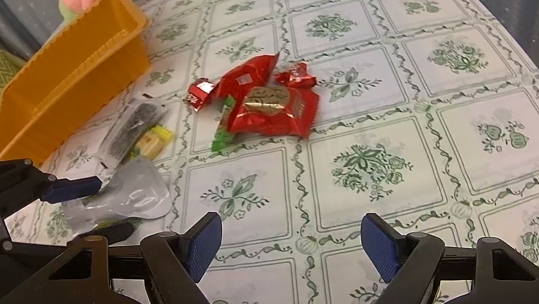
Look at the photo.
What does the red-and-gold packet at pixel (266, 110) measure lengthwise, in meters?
Roughly 0.059 meters.
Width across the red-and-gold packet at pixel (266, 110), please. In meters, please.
Roughly 0.036 meters.
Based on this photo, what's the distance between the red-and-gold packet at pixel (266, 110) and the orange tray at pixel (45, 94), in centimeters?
Roughly 43.3 centimeters.
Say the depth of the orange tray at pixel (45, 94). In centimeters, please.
Roughly 43.1 centimeters.
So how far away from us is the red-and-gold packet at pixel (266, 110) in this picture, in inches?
Roughly 9.5 inches.
